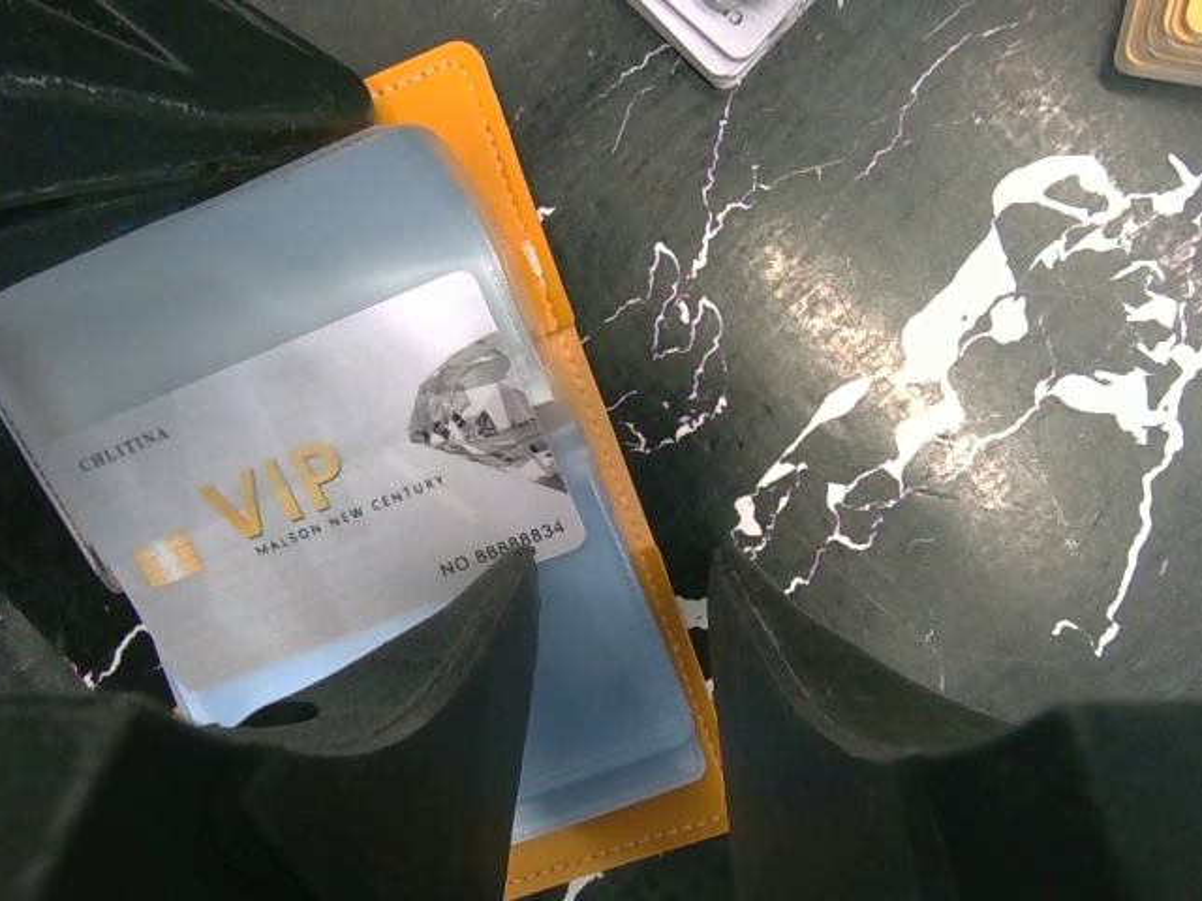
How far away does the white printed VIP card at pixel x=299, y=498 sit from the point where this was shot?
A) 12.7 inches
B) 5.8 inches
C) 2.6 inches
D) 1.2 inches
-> B
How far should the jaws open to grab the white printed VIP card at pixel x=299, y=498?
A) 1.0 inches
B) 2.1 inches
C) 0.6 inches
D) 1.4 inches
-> B
